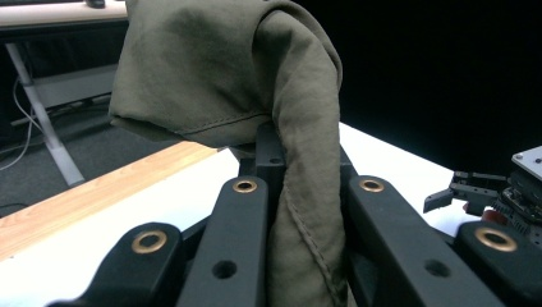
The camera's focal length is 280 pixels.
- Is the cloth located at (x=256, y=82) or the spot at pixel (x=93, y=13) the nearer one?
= cloth located at (x=256, y=82)
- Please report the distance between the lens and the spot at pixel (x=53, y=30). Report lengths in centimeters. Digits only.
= 100.8
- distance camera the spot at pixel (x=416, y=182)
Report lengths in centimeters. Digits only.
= 51.2
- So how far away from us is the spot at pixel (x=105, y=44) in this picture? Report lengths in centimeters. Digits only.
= 158.1
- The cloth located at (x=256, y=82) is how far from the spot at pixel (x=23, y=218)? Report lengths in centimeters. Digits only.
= 46.5
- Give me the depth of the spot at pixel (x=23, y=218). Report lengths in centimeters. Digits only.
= 39.3
